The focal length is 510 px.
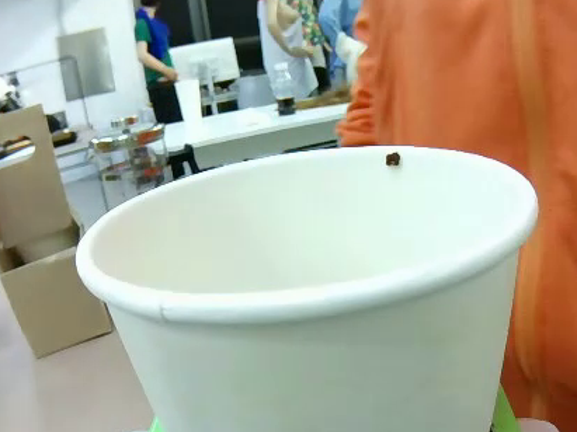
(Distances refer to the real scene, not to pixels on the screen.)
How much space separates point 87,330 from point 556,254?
1.348 ft

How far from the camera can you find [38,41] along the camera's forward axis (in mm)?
5356

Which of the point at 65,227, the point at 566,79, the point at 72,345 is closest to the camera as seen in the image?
the point at 566,79

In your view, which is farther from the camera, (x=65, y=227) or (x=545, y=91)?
(x=65, y=227)

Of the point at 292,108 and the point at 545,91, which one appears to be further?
the point at 292,108

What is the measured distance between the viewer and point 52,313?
1.447 feet

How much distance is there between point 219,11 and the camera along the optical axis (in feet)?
20.304

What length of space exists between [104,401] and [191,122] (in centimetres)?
164.3

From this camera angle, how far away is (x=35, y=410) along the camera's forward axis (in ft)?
1.180

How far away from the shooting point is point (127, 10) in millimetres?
5760

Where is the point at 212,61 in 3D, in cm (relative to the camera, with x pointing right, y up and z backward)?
(-74.4, 152.5, -485.0)

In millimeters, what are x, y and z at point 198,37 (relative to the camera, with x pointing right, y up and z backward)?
(-1135, 2266, -6157)

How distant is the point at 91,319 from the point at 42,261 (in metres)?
0.076

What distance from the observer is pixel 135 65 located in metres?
5.941

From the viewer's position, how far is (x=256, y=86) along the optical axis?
4702 millimetres

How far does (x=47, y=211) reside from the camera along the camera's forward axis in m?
0.499

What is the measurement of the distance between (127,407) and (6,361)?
177 millimetres
